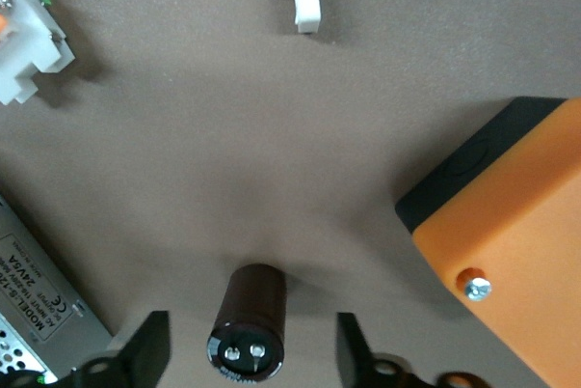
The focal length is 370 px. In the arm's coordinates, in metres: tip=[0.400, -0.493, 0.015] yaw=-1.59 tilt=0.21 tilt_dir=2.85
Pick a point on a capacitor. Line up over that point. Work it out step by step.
Capacitor: pixel (247, 322)
Spot straight below the gripper: (252, 340)
Offset right in the image ≈ 0.002 m
Offset up in the image ≈ 0.024 m
Image right, in the arm's axes = (cos(yaw), sin(yaw)) = (cos(-1.59), sin(-1.59)) = (-0.019, -1.000)
Image up, in the arm's axes = (-sin(yaw), cos(yaw)) = (1.000, -0.019)
Move = offset right * image right + offset up * image up = 0.002 * (-0.019, -1.000) + 0.024 * (1.000, -0.019) = (0.024, -0.002) m
Goal = tip + move = (0.400, -0.493) + (0.024, -0.002) = (0.424, -0.495) m
Length of the move = sqrt(0.024^2 + (-0.002)^2) = 0.024 m
Lined up before moving (within 0.02 m)? 0.024 >= 0.02, so no
